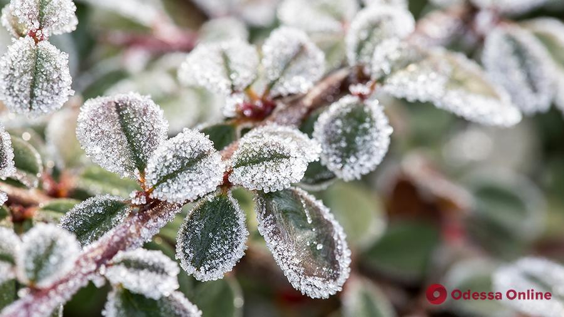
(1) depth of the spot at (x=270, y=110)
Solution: ~10.1 centimetres.
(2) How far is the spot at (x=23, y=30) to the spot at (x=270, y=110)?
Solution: ~2.8 centimetres.
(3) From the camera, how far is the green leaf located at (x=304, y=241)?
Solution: ~9.2 centimetres.
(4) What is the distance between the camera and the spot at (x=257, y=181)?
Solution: ~9.0 centimetres.
